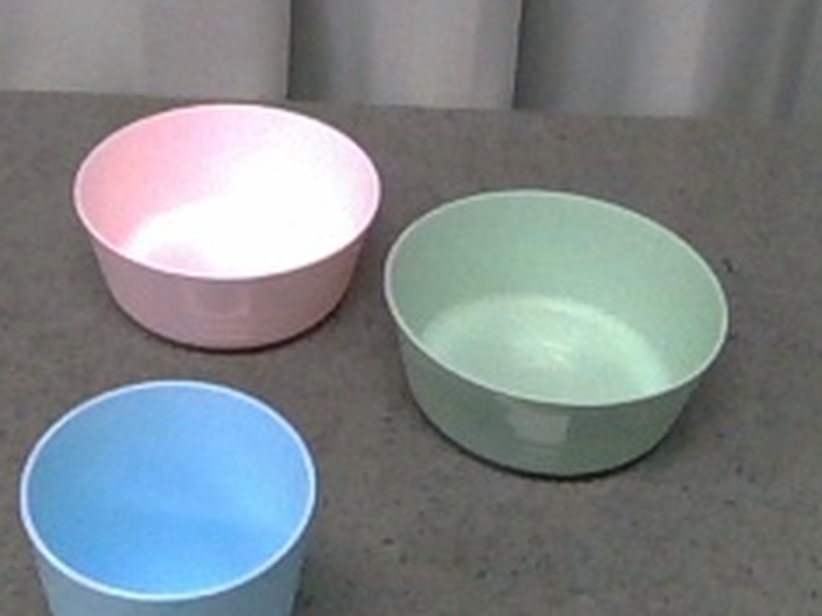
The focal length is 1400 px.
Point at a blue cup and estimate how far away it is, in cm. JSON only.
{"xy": [173, 491], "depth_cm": 41.4}
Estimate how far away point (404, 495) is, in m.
0.471
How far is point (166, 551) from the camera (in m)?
0.420
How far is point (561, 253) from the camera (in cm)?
54.5
